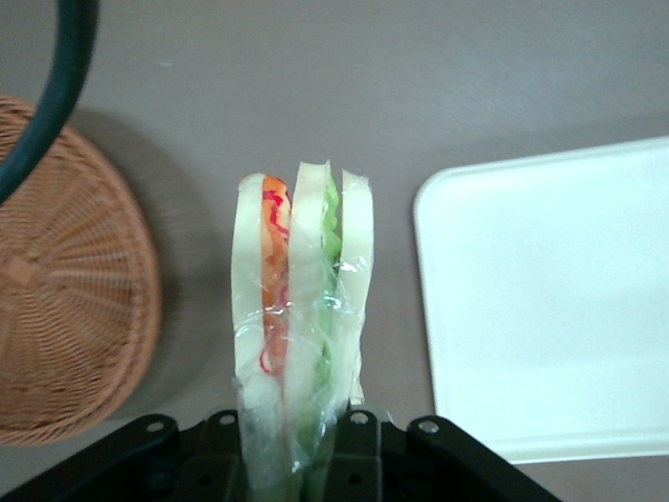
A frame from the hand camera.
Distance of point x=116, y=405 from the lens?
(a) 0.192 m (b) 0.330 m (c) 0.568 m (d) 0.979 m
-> b
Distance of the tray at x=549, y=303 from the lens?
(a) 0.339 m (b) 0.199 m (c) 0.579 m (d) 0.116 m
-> a
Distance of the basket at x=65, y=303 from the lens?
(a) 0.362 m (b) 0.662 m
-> a
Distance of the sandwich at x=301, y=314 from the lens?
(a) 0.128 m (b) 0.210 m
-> a
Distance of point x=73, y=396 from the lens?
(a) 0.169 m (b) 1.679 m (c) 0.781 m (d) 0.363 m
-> d
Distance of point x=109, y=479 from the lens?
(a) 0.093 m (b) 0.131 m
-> a
